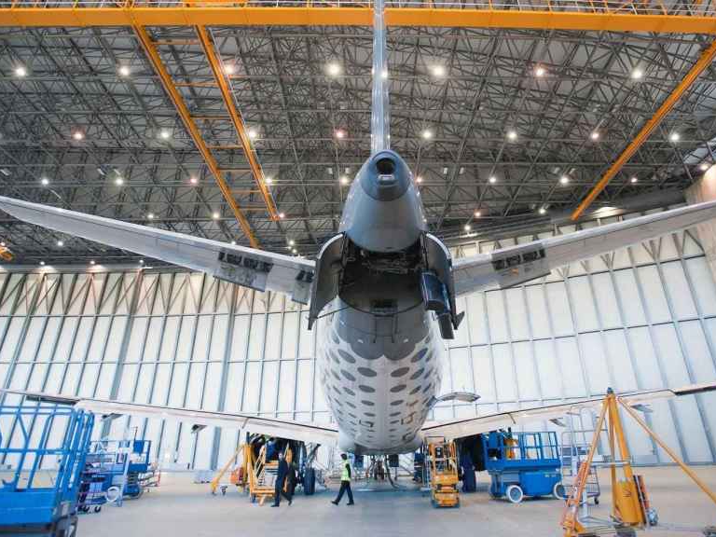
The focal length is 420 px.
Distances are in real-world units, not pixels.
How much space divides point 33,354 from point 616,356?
1642 inches

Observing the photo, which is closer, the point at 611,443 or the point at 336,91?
the point at 611,443

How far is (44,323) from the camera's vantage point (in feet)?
114

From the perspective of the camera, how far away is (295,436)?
13.8m

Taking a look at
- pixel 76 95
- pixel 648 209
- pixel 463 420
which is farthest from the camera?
pixel 648 209

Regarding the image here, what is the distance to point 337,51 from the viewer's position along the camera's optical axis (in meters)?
20.5

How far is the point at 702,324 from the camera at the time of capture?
23393mm

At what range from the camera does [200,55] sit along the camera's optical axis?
20633 mm

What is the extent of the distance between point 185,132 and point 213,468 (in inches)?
871

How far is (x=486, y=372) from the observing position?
28162 mm

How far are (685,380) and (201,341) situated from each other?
32.7 meters

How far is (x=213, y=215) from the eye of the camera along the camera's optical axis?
28308 millimetres

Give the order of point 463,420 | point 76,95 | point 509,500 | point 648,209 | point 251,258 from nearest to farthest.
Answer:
1. point 251,258
2. point 509,500
3. point 463,420
4. point 76,95
5. point 648,209

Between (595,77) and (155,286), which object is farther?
(155,286)

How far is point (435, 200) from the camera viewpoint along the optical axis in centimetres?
2967

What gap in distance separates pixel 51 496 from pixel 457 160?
2253 centimetres

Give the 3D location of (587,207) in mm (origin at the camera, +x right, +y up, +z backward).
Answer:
(16135, 4284, -28373)

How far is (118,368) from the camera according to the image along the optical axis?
108 ft

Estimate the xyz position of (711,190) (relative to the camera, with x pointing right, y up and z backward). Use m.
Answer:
(20.87, 4.59, -23.40)

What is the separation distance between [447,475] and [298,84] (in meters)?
18.9

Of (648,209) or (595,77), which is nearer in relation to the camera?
(595,77)

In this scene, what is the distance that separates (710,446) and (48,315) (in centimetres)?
4619

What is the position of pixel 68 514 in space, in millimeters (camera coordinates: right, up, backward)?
(-3933, -3356, -5999)
